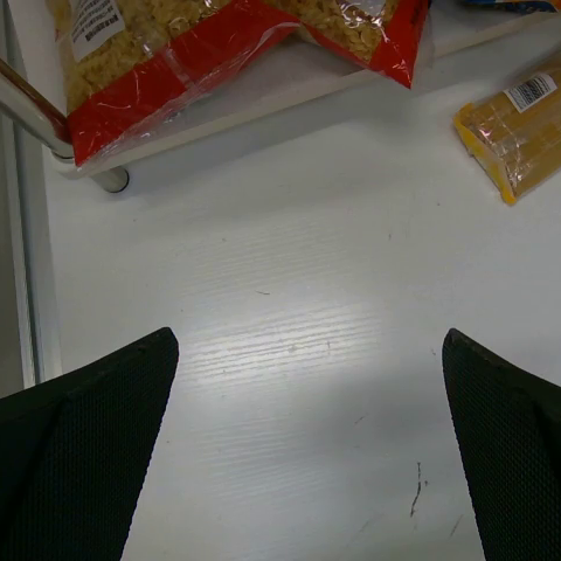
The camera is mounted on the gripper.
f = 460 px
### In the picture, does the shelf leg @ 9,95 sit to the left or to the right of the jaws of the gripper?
Left.

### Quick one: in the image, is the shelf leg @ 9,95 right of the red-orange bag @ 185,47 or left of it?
Left.

